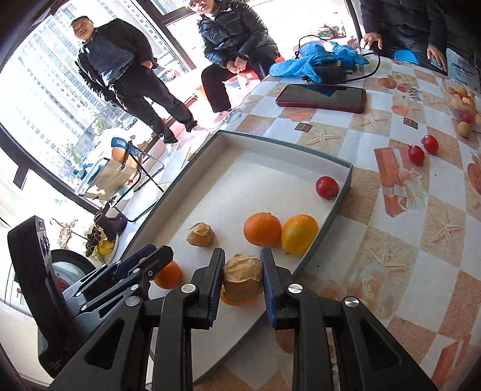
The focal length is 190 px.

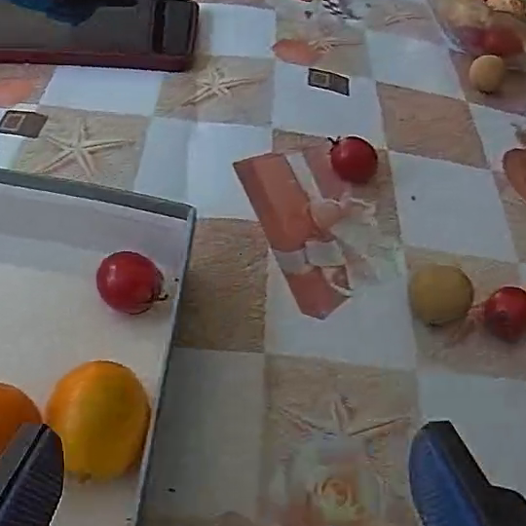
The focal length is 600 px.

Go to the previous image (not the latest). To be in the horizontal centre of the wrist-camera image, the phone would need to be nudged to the left.
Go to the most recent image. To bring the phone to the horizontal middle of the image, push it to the right.
